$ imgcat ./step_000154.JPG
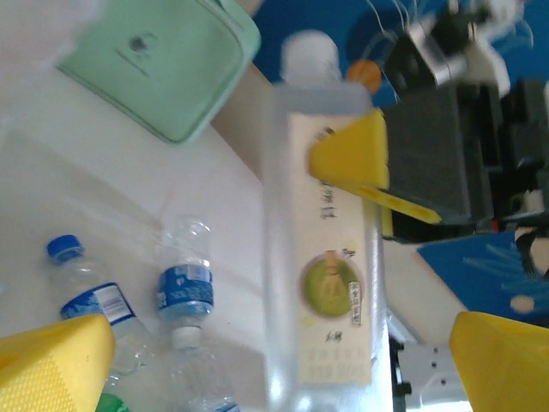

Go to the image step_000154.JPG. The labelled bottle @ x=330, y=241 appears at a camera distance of 15 centimetres.
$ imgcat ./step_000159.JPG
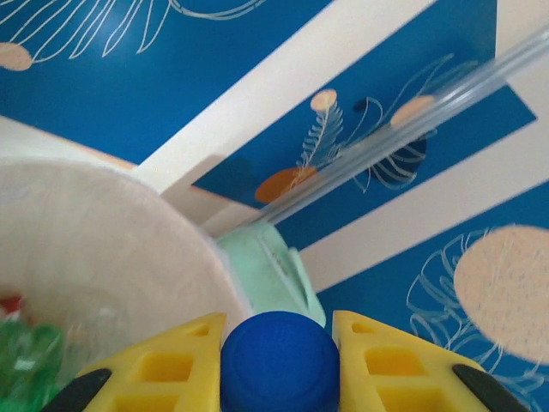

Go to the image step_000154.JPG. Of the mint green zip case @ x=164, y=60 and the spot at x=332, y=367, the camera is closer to the spot at x=332, y=367.
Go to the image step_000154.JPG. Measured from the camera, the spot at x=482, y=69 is 18 centimetres away.
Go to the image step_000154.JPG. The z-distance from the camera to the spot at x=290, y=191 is 16 centimetres.
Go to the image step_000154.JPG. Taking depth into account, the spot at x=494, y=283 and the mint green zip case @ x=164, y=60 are 67 centimetres apart.
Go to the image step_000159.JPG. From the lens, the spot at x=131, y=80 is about 43 centimetres away.
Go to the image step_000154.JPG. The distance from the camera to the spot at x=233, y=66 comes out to 46 centimetres.
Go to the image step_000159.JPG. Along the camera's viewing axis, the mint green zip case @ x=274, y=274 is 58 centimetres out.
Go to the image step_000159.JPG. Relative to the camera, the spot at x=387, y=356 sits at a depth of 7 centimetres.
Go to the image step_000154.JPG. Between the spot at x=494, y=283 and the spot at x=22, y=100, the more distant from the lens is the spot at x=494, y=283.
